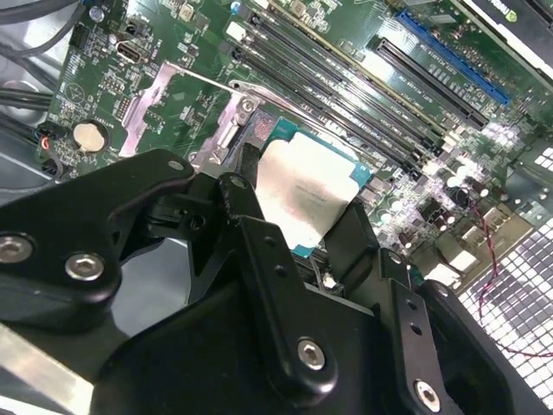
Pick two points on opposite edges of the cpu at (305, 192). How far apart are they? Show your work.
Physical size ≈ 4.2 cm
Endpoints: (259, 162), (340, 215)
Apparent size = sqrt((340 - 259)^2 + (215 - 162)^2) = 97 px
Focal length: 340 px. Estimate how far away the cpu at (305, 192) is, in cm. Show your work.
Depth = focal length * physical size / apparent size = 340 * 4.2 / 97 = 14.7 cm
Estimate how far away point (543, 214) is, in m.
0.223
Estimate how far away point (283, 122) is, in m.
0.132
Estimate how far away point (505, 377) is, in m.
0.086
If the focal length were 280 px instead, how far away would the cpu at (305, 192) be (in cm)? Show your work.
Depth = focal length * physical size / apparent size = 280 * 4.2 / 97 = 12.1 cm
